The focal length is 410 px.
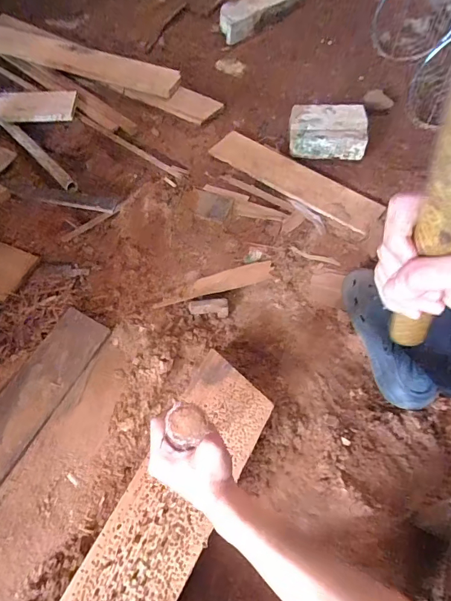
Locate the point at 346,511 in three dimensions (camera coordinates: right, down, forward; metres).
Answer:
(0.171, 0.302, 0.580)

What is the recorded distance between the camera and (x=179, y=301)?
30.08 inches

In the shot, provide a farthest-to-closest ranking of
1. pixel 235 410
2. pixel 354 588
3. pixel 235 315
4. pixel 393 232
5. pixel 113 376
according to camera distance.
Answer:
pixel 235 315
pixel 113 376
pixel 235 410
pixel 354 588
pixel 393 232

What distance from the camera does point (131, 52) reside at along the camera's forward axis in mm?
1237

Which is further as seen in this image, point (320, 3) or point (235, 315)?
point (320, 3)

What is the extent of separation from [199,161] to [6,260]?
48.0 cm

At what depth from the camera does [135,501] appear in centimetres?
52.2

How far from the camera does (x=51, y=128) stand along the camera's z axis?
985 millimetres

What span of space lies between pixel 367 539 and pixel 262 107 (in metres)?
1.058

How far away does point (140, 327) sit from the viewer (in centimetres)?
72.3

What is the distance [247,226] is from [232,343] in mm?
277

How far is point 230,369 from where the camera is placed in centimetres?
62.2

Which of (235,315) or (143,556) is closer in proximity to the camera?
(143,556)

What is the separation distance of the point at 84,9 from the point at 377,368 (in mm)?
1536

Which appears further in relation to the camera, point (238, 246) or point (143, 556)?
point (238, 246)

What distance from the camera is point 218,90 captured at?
1.242m

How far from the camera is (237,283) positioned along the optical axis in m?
0.799

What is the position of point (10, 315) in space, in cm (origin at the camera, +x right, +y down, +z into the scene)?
(-38.6, 2.8, 72.0)

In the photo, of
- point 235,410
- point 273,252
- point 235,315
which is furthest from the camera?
point 273,252

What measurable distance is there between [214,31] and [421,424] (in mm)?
1274

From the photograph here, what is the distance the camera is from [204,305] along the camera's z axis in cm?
74.8

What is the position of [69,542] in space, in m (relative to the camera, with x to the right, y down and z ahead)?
(-0.217, 0.336, 0.544)

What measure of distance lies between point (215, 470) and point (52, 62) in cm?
118.3
